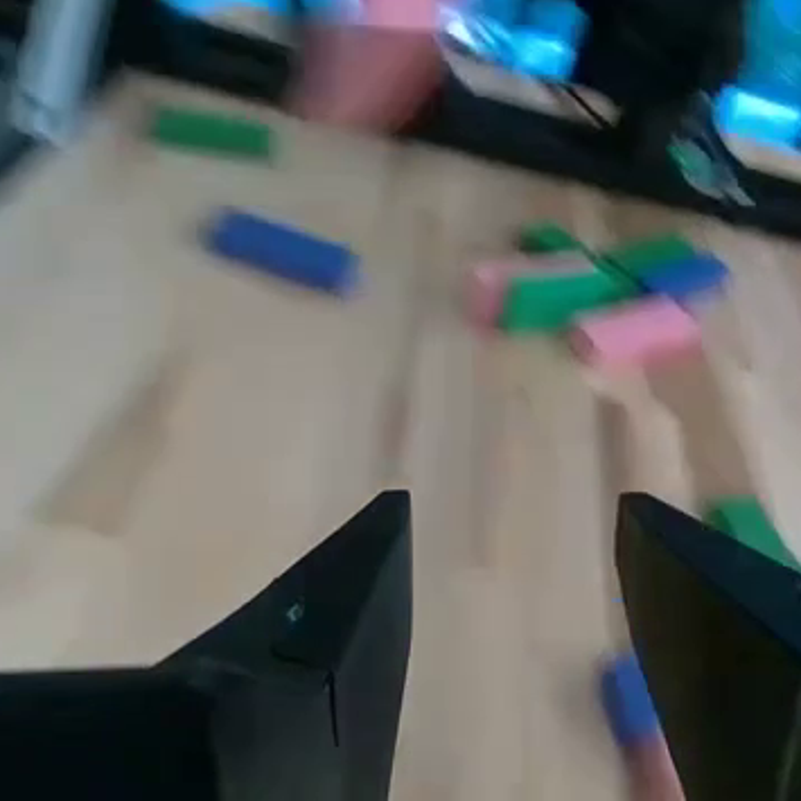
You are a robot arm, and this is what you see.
Prompt: Picture a shutter sliding down over the image from the top. Which gets covered first: the small blue block at [626, 700] or the pink block at [621, 337]?
Options: the pink block | the small blue block
Response: the pink block

Prompt: If the green block at [215, 134] were perfectly sharp in this shot, would any blur on the small blue block at [626, 700] come from it being behind the focus or in front of the focus?
Options: in front of the focus | behind the focus
Response: in front of the focus

Prompt: To push the green block at [215, 134] away from the small blue block at [626, 700], which side of the green block at [215, 134] does my hand go on, right or left, from the camera's view?
Options: right | left
Response: right

Prompt: If the only one of the small blue block at [626, 700] and the green block at [215, 134] left unmoved is the one nearest the lens, is the small blue block at [626, 700] left unmoved?
Options: no | yes
Response: yes

Prompt: Turn the image a quarter turn anticlockwise: which of the pink block at [621, 337] or the green block at [215, 134] is then nearer the right-hand edge?
Options: the pink block | the green block
Response: the pink block

Prompt: Sorting the green block at [215, 134] and the pink block at [621, 337] by pixel x in descending order, which comes first, the pink block at [621, 337] or the green block at [215, 134]?
Options: the green block | the pink block
Response: the pink block

